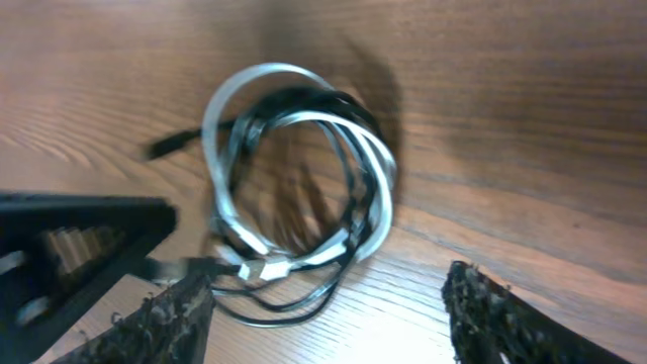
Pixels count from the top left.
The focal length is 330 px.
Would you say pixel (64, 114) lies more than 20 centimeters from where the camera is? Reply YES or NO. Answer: YES.
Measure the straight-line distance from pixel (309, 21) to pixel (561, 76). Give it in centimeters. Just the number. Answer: 16.6
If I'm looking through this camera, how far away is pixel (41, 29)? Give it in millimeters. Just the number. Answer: 488
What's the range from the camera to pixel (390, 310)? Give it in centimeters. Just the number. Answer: 19.7
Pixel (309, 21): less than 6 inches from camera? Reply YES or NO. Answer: NO.
